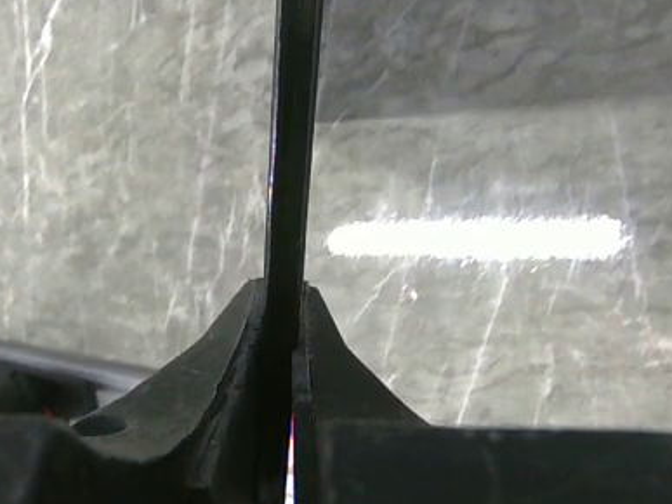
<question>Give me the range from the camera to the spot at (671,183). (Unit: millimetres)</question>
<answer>~289 mm</answer>
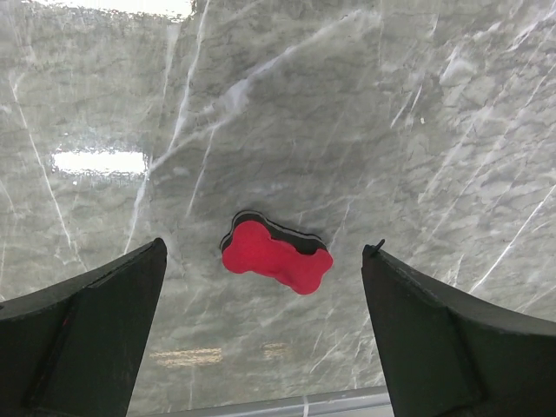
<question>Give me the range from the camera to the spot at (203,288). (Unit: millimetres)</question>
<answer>~243 mm</answer>
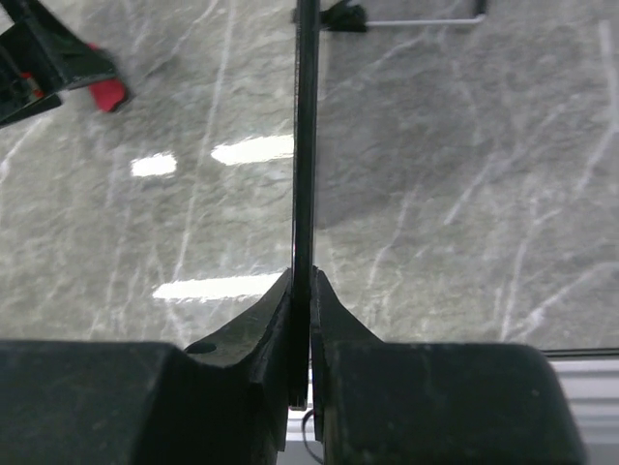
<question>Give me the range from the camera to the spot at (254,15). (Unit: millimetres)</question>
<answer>~395 mm</answer>
